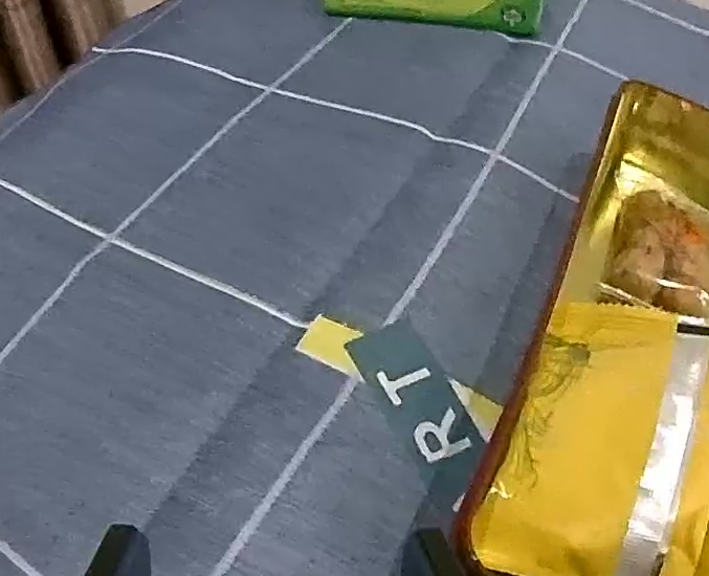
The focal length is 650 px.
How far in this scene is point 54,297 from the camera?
243 millimetres

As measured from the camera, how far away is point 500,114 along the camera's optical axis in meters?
0.32

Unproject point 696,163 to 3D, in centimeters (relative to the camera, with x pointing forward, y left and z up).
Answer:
(27.9, -16.8, 6.4)

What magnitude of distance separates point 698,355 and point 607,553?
2.94 inches

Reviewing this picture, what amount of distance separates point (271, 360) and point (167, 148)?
136 mm

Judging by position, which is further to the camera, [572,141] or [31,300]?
[572,141]

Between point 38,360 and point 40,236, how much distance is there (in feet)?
0.23

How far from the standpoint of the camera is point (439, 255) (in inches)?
10.14

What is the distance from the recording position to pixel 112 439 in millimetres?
204

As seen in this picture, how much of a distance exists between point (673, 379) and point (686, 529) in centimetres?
5.0

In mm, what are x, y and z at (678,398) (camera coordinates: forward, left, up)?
(176, -99, -30)

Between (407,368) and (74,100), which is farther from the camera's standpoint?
(74,100)

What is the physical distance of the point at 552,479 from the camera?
0.543 ft

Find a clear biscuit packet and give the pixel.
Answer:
(661, 255)

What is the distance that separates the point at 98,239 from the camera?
0.26 m

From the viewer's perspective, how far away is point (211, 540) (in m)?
0.18

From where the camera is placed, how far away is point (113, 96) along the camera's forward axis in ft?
1.09

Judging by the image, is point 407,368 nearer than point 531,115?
Yes
